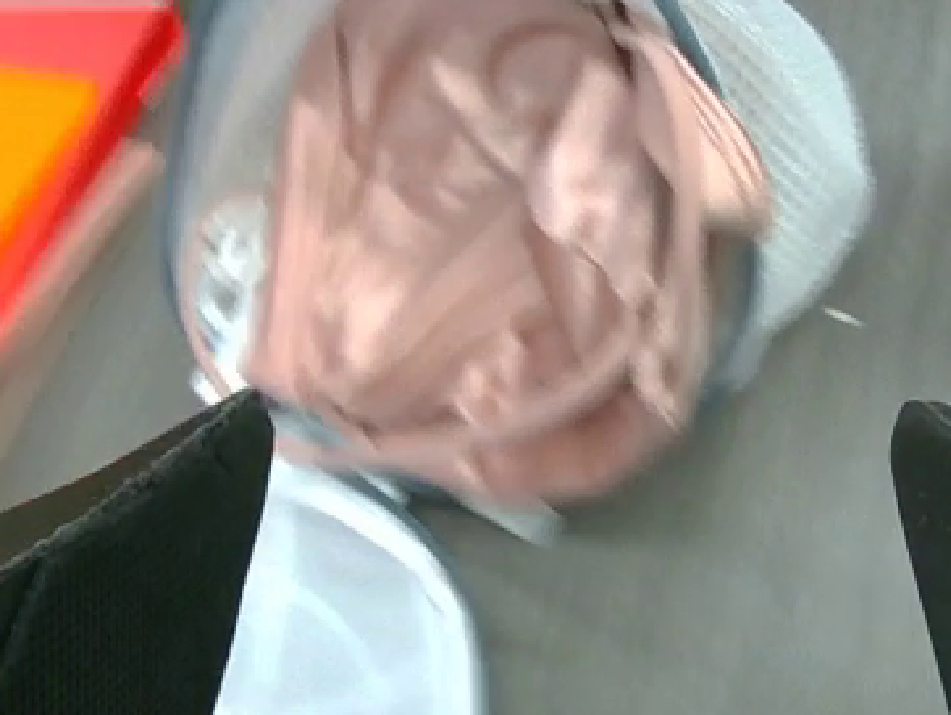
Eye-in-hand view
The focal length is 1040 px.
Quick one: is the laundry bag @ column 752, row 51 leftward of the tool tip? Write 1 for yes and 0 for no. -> 0
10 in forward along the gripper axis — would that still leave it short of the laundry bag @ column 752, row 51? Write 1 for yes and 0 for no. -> 0
